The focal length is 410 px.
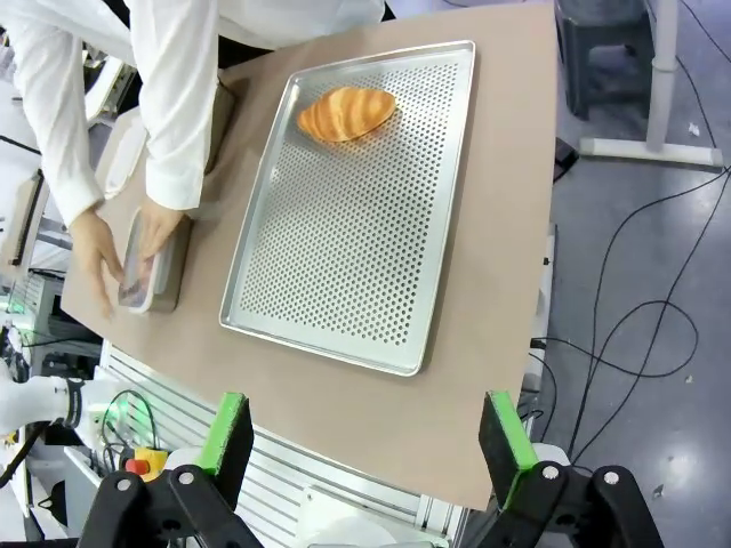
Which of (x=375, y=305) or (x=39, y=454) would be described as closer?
(x=375, y=305)

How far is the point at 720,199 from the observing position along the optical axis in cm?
91.9

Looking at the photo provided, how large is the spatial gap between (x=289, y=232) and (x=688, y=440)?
1166 mm

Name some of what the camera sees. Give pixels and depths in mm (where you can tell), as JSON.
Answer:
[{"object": "golden bread roll", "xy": [345, 112], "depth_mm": 479}, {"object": "perforated metal tray", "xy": [355, 228], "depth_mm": 483}, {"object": "clear airtight container", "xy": [146, 280]}]

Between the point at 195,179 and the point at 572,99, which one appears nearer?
the point at 195,179

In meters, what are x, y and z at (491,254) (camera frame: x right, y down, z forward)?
(0.123, -0.027, 0.395)

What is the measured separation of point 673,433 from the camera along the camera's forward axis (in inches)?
34.49

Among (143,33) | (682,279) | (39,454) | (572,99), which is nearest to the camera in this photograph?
(143,33)

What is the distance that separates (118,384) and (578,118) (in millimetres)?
1627

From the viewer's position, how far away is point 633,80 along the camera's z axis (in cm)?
103.4

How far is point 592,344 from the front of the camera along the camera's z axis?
3.481ft

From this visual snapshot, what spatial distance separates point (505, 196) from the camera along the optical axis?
1.311ft

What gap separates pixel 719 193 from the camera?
923 mm

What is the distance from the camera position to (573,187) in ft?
3.880

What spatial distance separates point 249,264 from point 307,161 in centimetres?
16.3

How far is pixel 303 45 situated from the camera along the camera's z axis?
0.631 m

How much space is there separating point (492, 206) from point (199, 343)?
45.4 centimetres

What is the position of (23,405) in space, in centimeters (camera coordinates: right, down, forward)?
(-76.0, 27.5, 65.7)
